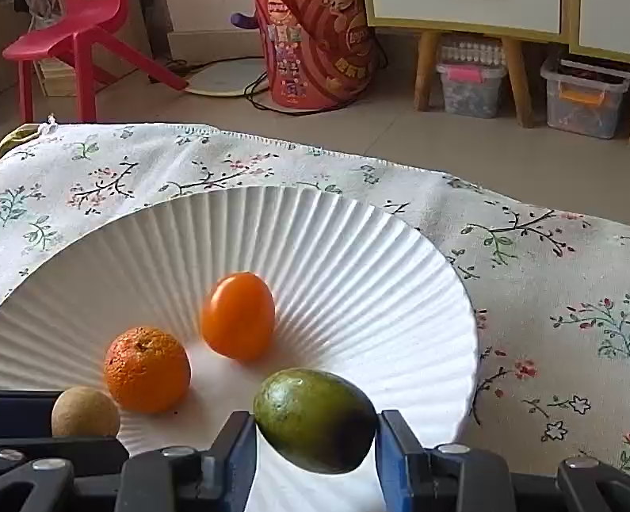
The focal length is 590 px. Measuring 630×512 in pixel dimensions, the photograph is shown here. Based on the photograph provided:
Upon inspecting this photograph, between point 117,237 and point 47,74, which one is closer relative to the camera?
point 117,237

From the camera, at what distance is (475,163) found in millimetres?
1031

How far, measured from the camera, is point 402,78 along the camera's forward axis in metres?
1.302

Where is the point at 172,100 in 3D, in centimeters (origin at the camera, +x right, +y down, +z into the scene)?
(-36.2, -39.9, 144.0)

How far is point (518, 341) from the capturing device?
25.6 centimetres

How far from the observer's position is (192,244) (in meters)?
0.293

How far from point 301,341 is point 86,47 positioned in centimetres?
119.5

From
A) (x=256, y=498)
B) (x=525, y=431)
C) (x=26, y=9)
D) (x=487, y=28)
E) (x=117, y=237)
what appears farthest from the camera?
(x=26, y=9)

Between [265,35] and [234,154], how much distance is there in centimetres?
90.9

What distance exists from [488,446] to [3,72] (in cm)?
212.4

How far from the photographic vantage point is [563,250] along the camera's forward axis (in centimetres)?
30.4

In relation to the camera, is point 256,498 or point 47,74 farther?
point 47,74

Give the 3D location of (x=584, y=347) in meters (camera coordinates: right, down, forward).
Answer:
(0.124, 0.041, 0.249)

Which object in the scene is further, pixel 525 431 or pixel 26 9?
pixel 26 9

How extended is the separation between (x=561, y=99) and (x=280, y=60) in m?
0.596

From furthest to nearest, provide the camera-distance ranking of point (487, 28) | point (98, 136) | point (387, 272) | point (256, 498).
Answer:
point (487, 28), point (98, 136), point (387, 272), point (256, 498)

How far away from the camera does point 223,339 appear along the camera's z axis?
246mm

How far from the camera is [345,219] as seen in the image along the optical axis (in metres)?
0.277

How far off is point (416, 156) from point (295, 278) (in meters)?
0.855

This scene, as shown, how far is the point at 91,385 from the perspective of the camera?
24.1 centimetres

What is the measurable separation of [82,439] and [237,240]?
14.1cm

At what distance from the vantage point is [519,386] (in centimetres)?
23.7

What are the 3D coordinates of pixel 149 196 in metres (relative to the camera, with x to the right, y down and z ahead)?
(-0.111, -0.041, 0.387)
